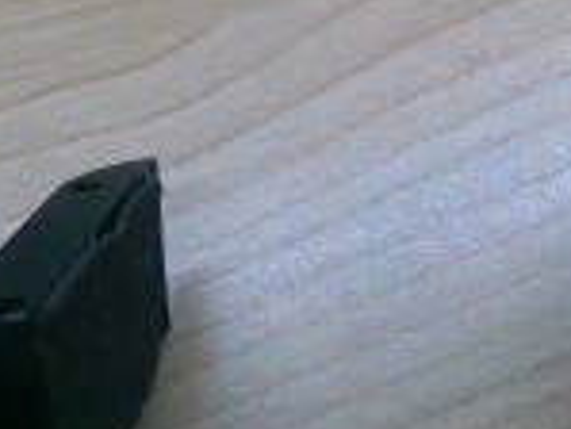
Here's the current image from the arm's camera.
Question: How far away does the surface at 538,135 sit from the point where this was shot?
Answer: 121 mm or so.

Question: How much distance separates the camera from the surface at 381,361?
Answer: It's about 108 mm away.

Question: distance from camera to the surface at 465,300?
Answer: Maybe 111 mm.

